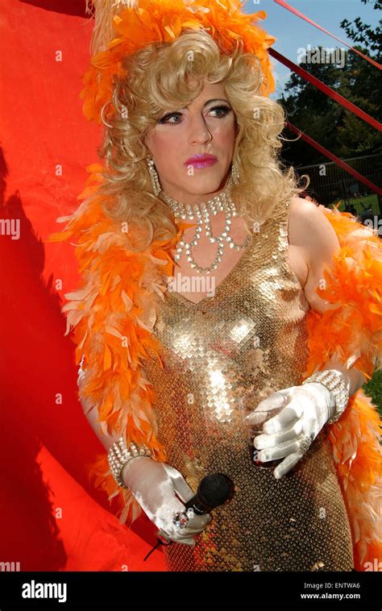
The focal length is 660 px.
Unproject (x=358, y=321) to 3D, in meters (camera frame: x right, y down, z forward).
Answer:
(0.38, 0.04, 1.48)

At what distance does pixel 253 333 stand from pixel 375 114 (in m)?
5.97

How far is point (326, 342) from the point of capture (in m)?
1.47

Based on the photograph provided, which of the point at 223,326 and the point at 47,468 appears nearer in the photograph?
the point at 223,326

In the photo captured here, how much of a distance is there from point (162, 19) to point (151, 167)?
0.34m

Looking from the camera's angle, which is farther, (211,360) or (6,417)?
(6,417)

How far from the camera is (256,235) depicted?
4.92 feet

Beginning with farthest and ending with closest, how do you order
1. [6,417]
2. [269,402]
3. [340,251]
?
[6,417] → [340,251] → [269,402]

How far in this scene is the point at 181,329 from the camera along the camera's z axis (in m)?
1.45

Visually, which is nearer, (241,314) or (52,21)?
(241,314)

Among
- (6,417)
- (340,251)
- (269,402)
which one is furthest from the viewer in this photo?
(6,417)

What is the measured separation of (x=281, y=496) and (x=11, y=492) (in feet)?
2.77

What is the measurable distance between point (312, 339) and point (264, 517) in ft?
1.33

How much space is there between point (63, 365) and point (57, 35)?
101 cm

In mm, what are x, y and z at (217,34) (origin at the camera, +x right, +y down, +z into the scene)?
(60, -603, 1465)

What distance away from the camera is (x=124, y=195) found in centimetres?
159

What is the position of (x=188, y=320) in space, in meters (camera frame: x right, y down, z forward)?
(0.00, 0.03, 1.45)

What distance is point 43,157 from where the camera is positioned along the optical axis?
1.99 meters

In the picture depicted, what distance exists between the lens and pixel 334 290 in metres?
1.47

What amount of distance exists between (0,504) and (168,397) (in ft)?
2.29

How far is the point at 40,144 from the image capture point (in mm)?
1979

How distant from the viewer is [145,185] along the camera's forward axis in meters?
1.60

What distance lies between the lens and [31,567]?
1.88 meters
